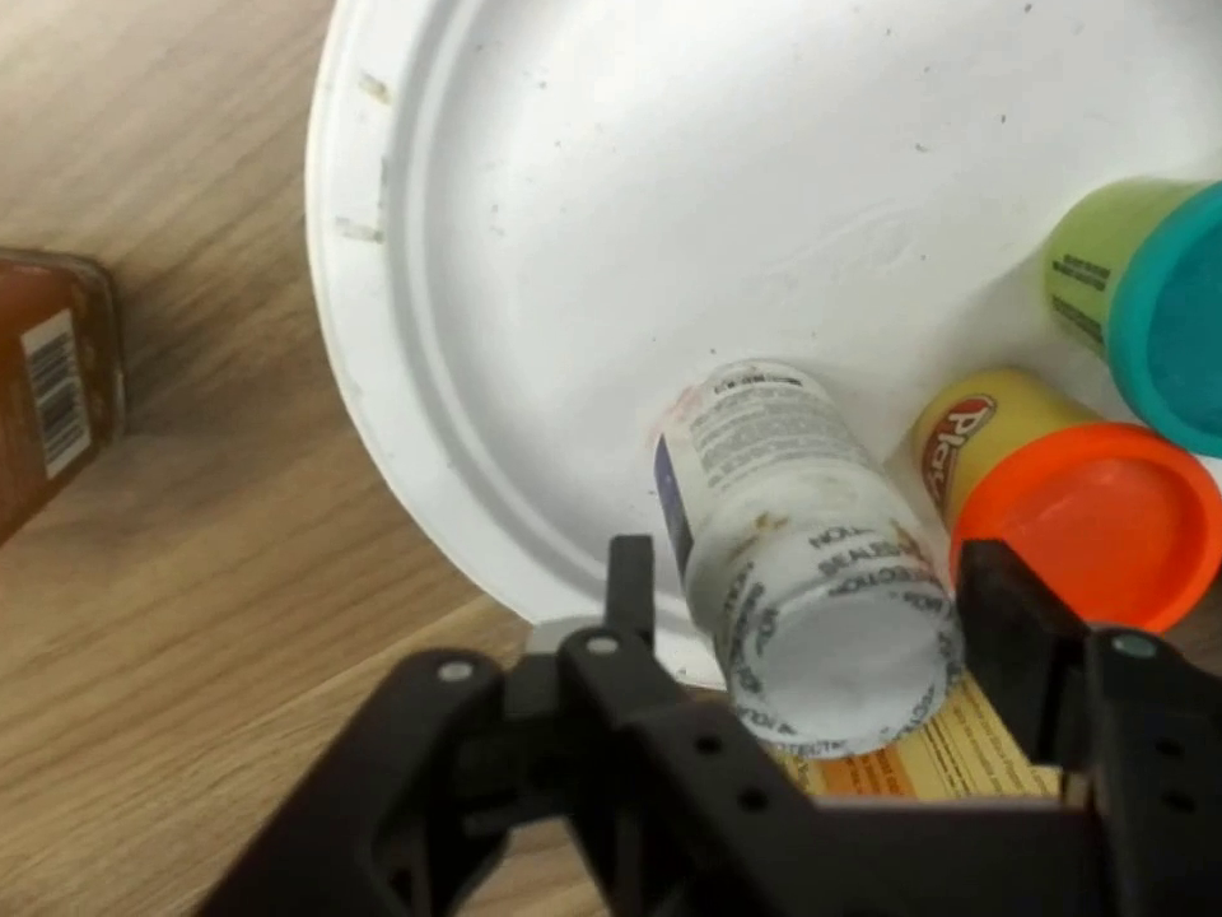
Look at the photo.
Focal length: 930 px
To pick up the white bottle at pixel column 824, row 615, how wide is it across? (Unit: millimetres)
42 millimetres.
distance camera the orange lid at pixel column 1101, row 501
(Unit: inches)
7.0 inches.
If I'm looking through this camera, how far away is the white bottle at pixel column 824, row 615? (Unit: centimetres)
14.7 centimetres.
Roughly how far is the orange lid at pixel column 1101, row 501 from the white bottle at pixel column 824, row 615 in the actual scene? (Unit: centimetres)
6.8 centimetres.
